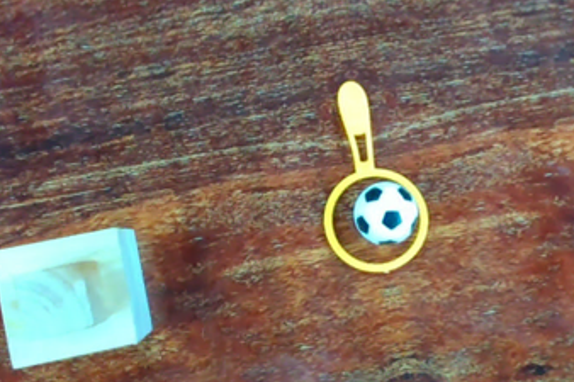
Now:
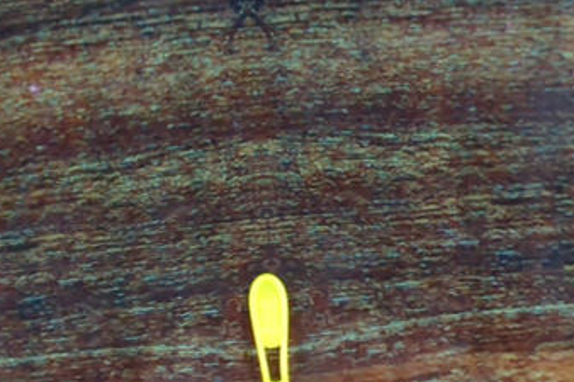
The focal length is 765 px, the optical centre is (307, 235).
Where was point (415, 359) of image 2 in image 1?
[465, 138]
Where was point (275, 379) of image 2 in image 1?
[364, 159]
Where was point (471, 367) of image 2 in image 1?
[507, 141]
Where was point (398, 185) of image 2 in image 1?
[441, 8]
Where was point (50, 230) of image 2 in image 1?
[183, 60]
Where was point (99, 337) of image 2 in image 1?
[227, 139]
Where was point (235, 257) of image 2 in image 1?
[323, 71]
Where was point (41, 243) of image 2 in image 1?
[177, 71]
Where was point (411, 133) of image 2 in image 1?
out of view
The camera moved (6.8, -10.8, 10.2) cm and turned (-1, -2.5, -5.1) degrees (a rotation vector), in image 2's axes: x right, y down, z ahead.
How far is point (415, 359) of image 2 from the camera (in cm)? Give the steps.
In image 1: (465, 138)
Lens distortion: small
Corrected for the turn = (465, 138) rotated by (1, 2.5, 5.1) degrees = (509, 139)
Parallax in y = 139 - 359 = -220 px
Pixels from centre = 139 - 235 = -96 px
Depth = (focal length · move down - pixels from centre · move ahead) / parallax = (765 · (-10.8) - (-96) · 10.2) / (-220) = (-8262 - (-979.2)) / (-220) = -7282.8 / (-220) = 33.1 cm
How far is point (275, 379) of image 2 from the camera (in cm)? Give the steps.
In image 1: (364, 159)
Lens distortion: small
Corrected for the turn = (364, 159) rotated by (1, 2.5, 5.1) degrees = (405, 152)
Parallax in y = 152 - 379 = -227 px
Pixels from centre = 152 - 235 = -83 px
Depth = (focal length · move down - pixels from centre · move ahead) / parallax = (765 · (-10.8) - (-83) · 10.2) / (-227) = (-8262 - (-846.6)) / (-227) = -7415.4 / (-227) = 32.7 cm
